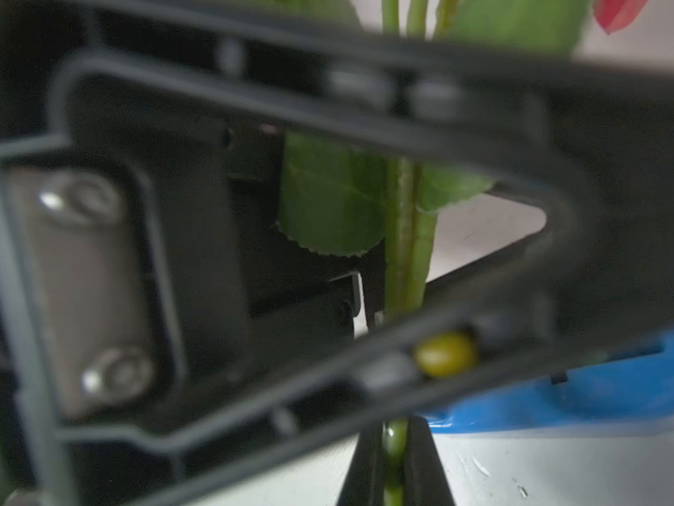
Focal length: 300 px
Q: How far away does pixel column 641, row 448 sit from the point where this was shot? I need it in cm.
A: 10.3 centimetres, roughly.
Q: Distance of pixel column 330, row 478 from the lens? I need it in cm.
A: I'd estimate 18.8 centimetres.
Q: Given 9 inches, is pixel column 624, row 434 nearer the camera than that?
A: Yep
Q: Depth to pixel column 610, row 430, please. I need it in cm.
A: The camera is 11.0 centimetres from pixel column 610, row 430.
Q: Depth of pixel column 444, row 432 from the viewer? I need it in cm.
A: Looks like 14.9 centimetres.
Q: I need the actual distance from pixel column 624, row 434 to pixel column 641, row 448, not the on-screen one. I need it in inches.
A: Around 0.2 inches, point to point.
